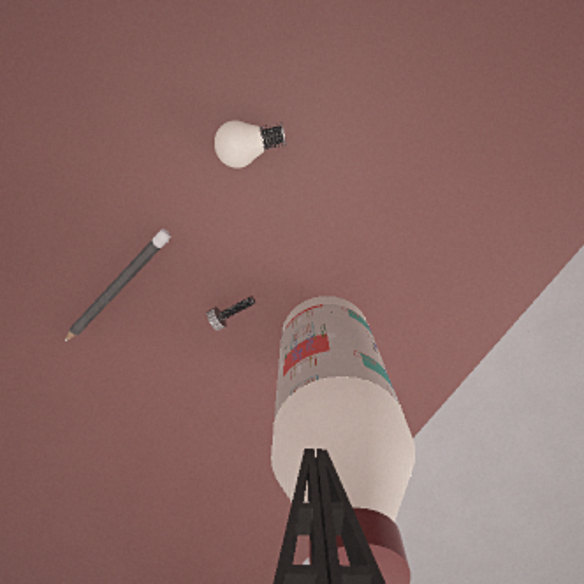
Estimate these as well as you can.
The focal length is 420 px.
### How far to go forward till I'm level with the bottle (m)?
0.029 m

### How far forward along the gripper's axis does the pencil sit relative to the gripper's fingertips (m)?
0.152 m

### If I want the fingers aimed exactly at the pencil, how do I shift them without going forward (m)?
Left by 0.112 m and up by 0.003 m

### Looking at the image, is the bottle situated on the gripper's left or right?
Right

